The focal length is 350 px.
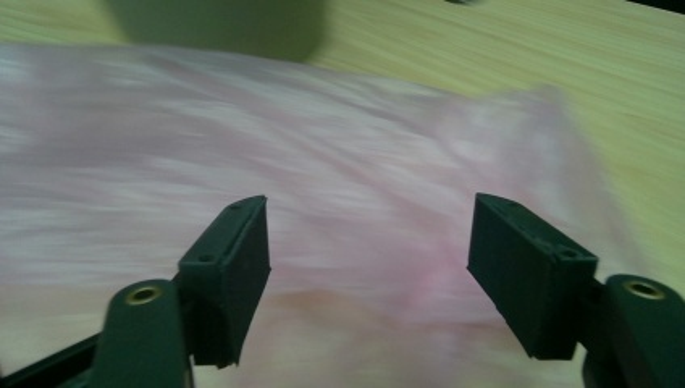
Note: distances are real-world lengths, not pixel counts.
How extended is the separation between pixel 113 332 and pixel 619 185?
0.814 feet

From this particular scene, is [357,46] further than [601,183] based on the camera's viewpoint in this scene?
Yes

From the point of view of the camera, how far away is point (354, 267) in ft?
0.543

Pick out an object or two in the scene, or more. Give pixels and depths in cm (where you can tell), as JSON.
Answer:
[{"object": "pink plastic bag", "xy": [243, 146], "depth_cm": 21.4}, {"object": "dark green bucket", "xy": [218, 28]}]

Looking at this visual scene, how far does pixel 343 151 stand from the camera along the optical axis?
214mm

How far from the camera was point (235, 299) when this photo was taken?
73 mm

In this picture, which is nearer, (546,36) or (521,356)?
(521,356)

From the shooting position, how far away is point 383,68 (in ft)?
0.890

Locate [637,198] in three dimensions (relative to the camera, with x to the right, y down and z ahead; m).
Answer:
(0.167, 0.002, 0.197)

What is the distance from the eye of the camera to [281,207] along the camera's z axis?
187 millimetres

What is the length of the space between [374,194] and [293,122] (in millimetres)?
77

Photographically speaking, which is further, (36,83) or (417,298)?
(36,83)

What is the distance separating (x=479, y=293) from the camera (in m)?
0.157

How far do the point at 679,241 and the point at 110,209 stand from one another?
0.298 metres

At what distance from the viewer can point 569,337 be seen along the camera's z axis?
0.072m

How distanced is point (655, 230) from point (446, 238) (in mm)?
113

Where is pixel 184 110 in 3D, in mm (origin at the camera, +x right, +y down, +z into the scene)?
(-104, -55, 233)

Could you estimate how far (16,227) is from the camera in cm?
17.9
